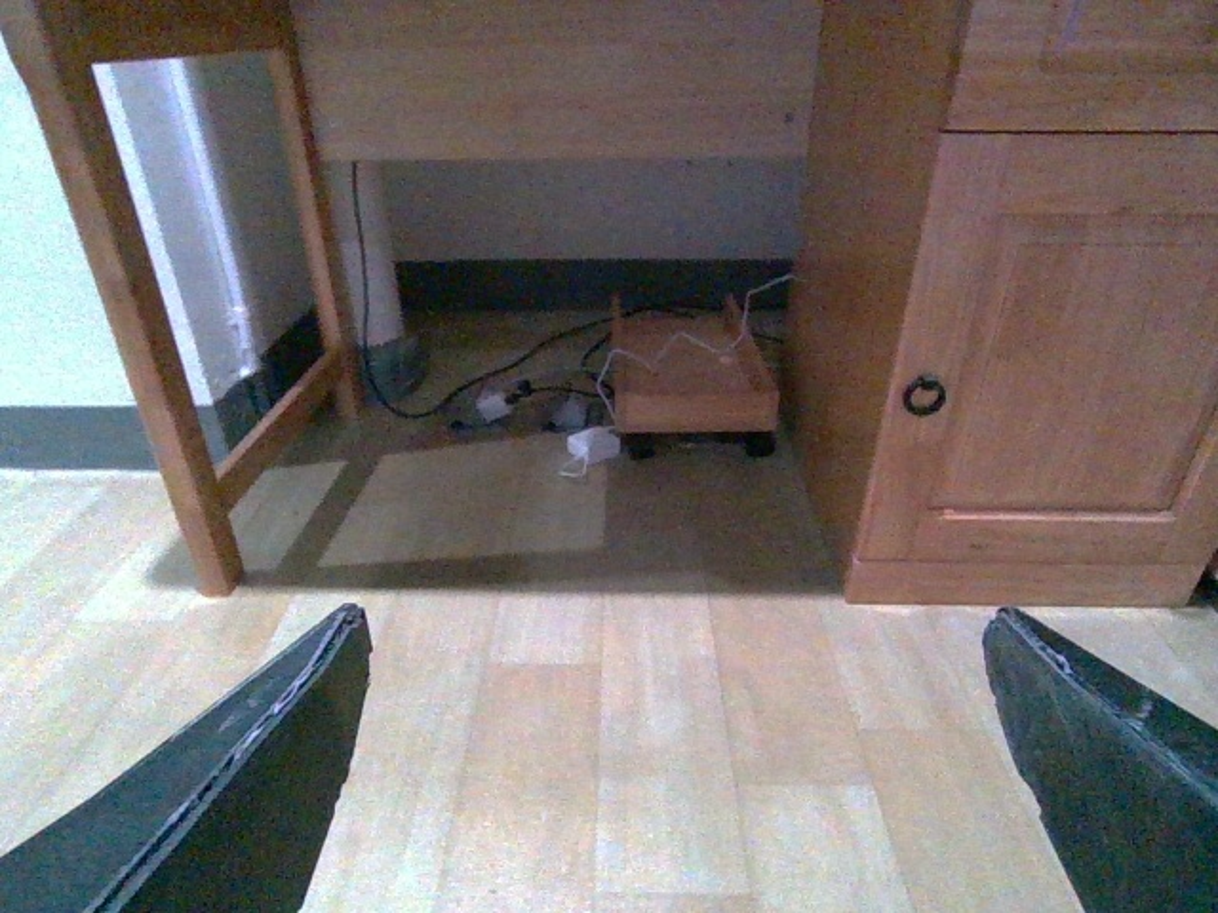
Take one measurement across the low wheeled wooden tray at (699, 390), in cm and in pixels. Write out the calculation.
Physical size ≈ 25.1 cm
Edge pixels: (613, 366), (763, 363)
Size in pixels = √((763 − 613)² + (366 − 363)²) = 150 px
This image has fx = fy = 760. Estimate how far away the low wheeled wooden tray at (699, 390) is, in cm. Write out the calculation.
Depth = focal length × physical size / size in pixels = 760 × 25.1 / 150 = 127.2 cm
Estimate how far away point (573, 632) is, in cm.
87.3
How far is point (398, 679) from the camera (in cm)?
81.0
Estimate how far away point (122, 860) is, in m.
0.06
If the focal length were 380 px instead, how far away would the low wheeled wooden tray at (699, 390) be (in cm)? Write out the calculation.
Depth = focal length × physical size / size in pixels = 380 × 25.1 / 150 = 63.6 cm
